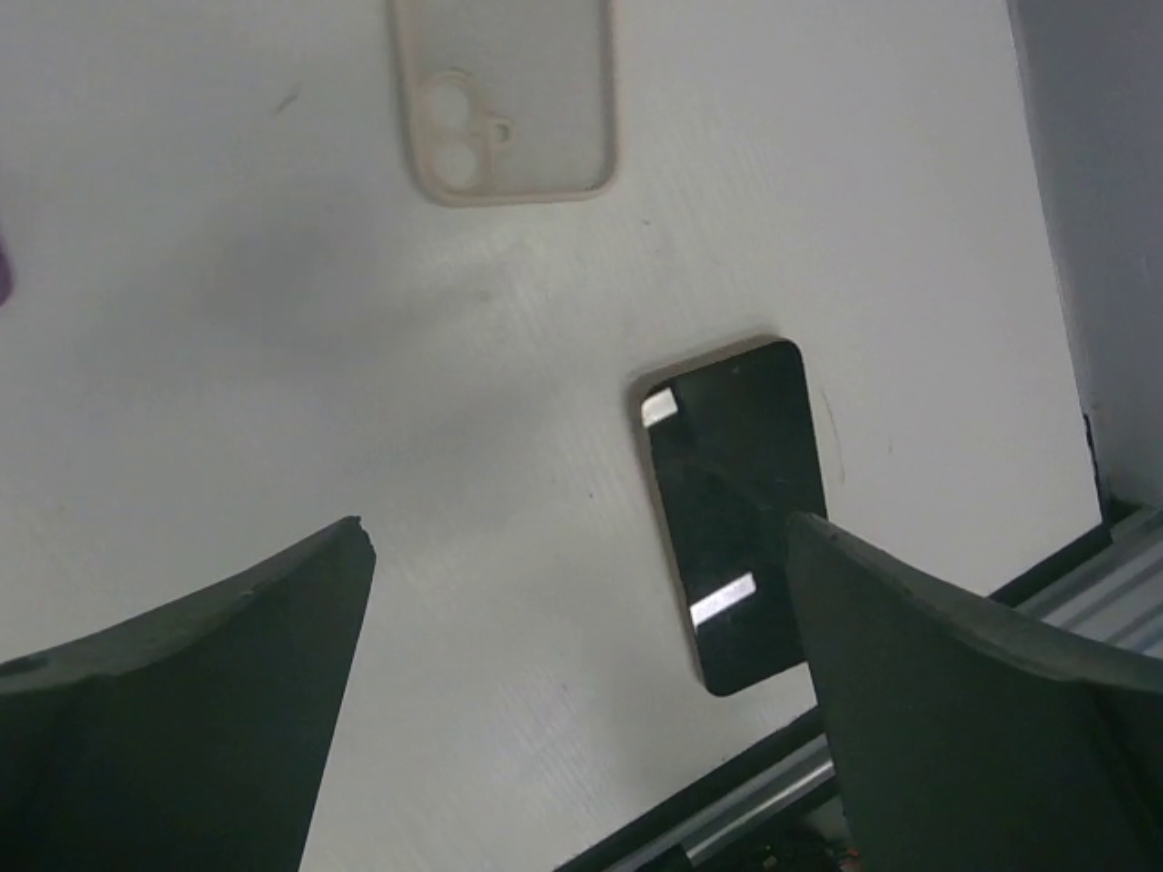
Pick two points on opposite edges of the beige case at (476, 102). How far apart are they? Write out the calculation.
Actual size: about 7.7 cm
Edges: (402, 102), (615, 102)
Apparent size = 615 - 402 = 213 px
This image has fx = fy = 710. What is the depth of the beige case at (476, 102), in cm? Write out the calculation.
Depth = focal length * actual size / apparent size = 710 * 7.7 / 213 = 25.7 cm
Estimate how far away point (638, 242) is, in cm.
27.8
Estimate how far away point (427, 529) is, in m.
0.282
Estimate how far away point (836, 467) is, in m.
0.327
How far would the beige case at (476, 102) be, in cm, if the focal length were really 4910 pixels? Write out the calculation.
Depth = focal length * actual size / apparent size = 4910 * 7.7 / 213 = 177.5 cm
